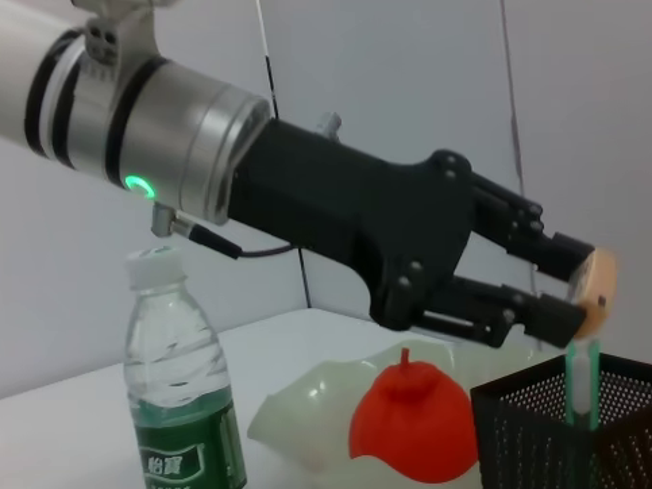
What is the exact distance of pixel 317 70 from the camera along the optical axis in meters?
0.899

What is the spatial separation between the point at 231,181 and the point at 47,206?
617 millimetres

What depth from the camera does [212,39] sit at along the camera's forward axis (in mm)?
955

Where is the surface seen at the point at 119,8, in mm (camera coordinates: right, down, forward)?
(-73, -84, 295)

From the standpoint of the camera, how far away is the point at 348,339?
866 millimetres

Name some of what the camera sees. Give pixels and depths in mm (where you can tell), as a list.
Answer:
- bottle (184, 432): 467 mm
- orange (415, 418): 502 mm
- fruit plate (308, 418): 571 mm
- art knife (579, 384): 376 mm
- eraser (600, 291)

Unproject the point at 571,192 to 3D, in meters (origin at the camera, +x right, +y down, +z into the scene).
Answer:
(0.188, -0.040, 0.623)

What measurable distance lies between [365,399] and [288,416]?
6.1cm

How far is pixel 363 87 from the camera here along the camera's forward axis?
0.832 m

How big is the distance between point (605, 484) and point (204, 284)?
2.332ft

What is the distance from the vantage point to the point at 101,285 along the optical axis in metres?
0.916

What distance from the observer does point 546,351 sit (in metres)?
0.685

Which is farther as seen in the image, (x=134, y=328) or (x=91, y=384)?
(x=91, y=384)

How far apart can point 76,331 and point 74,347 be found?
0.71 inches

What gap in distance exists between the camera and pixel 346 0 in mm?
825

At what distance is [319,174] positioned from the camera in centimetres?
32.2

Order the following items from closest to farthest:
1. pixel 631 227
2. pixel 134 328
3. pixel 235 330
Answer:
pixel 134 328
pixel 631 227
pixel 235 330

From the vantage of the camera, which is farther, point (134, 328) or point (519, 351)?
point (519, 351)
